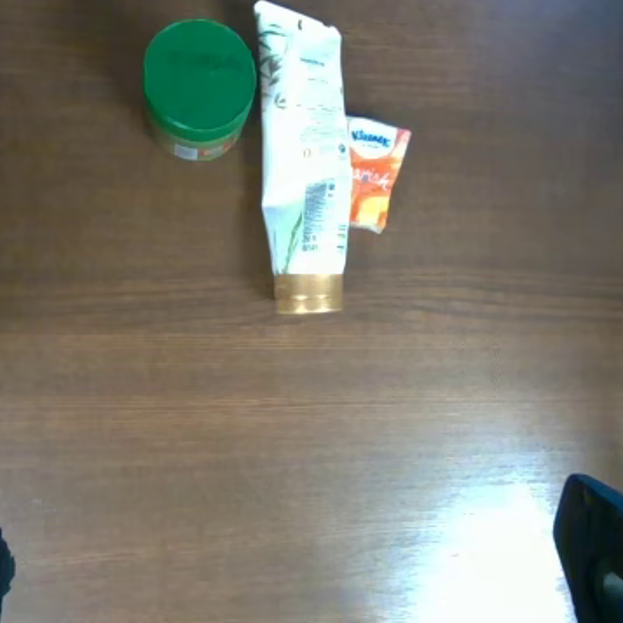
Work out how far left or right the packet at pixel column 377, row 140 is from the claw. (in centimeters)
6.9 cm right
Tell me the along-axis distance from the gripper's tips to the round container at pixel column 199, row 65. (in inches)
roughly 11.3 in
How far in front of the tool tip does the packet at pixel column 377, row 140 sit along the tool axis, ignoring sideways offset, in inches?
roughly 13.7 in
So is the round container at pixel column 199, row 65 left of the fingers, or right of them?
left
